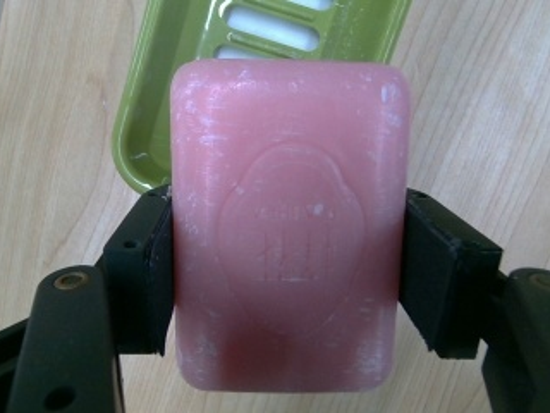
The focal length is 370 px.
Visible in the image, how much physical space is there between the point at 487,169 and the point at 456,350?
13.4 centimetres

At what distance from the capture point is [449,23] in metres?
0.17

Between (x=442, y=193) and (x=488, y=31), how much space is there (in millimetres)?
74

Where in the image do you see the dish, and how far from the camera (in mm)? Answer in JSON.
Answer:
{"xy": [157, 121], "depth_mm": 155}

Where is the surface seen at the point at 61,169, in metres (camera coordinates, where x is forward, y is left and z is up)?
(0.175, 0.105, 0.018)

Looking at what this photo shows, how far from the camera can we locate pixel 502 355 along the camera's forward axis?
0.07 meters

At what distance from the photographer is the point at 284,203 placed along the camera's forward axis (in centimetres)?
7.6

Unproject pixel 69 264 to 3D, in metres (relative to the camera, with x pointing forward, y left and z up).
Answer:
(0.181, 0.105, -0.029)

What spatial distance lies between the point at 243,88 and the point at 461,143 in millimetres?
143

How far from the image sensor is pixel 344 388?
85 mm

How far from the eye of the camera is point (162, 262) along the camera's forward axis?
0.251 feet

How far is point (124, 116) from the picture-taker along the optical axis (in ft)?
0.45

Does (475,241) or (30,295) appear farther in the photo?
(30,295)

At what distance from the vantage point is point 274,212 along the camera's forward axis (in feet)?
0.25

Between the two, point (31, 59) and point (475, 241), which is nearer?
point (475, 241)

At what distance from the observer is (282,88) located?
73 mm

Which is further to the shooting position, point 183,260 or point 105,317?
point 183,260

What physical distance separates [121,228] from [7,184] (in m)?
0.14
